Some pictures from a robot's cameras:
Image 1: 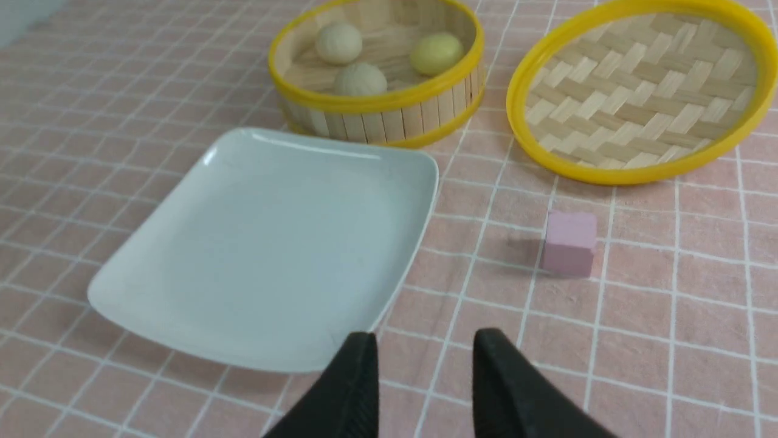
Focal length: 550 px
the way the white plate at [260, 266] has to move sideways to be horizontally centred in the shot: right.
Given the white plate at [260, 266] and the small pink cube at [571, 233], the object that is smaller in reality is the small pink cube.
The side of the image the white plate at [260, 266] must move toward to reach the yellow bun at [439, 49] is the right.
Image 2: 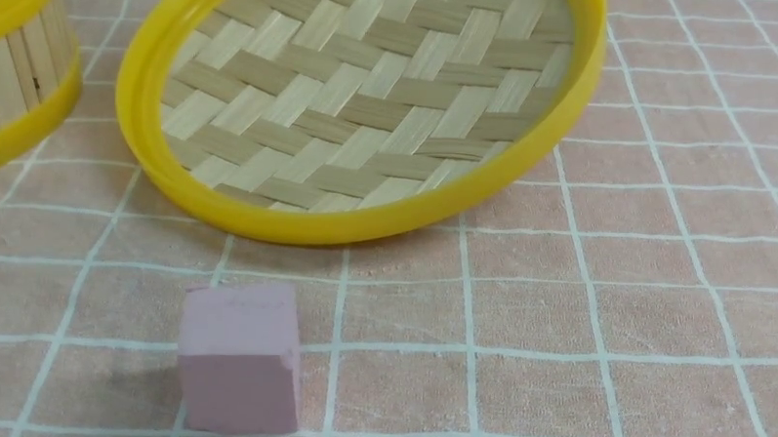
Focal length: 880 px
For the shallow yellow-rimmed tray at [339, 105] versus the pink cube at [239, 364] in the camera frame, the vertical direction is up.
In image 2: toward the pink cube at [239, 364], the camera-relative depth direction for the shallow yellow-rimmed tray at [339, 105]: closer
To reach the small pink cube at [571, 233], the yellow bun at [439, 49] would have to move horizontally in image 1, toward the right.
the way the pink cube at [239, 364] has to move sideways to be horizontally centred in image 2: right.
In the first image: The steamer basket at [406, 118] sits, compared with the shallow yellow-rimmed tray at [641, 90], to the left in the photo.
